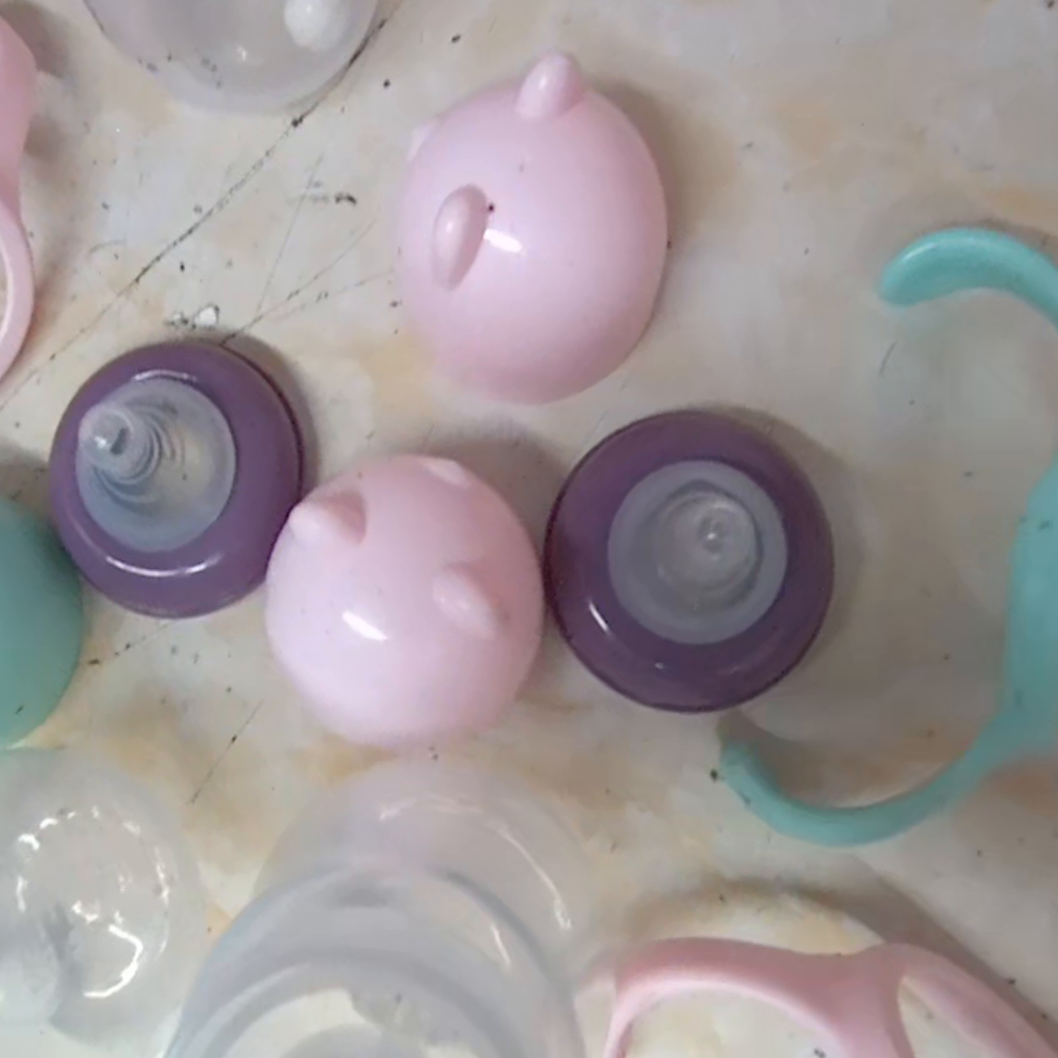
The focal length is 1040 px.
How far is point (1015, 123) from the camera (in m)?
0.264
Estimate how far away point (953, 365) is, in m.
0.261
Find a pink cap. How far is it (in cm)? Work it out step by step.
Pixel: (407, 598)
Opposite edges: (404, 456), (404, 746)
Apparent span = 746 - 456 = 290 px
Actual span: about 6.1 cm
Depth = focal length * actual span / apparent span = 1040 * 6.1 / 290 = 21.9 cm
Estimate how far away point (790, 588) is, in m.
0.242
